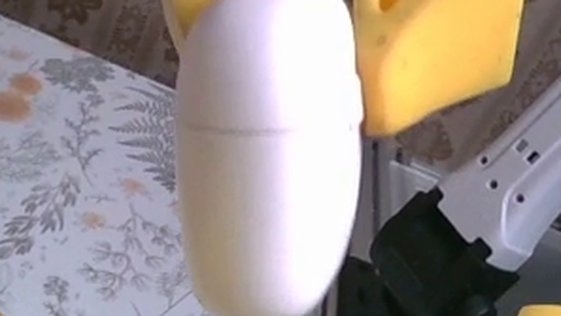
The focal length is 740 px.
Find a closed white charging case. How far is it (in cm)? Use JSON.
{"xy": [271, 148], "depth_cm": 8.5}
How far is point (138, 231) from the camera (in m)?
0.578
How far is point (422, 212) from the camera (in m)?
0.495
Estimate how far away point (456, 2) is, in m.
0.104
